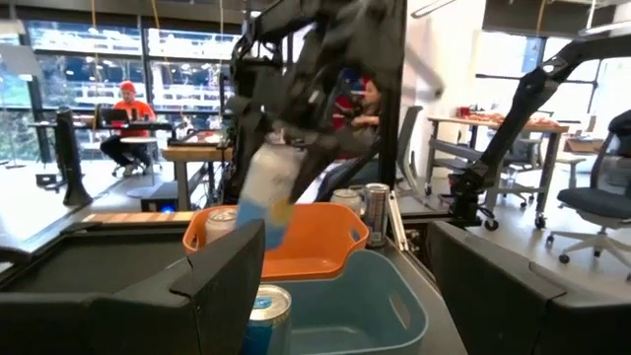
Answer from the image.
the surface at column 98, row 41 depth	3891 mm
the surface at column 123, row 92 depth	3978 mm
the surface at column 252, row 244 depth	90 mm
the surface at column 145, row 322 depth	45 mm
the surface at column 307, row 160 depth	359 mm
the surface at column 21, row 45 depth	3726 mm
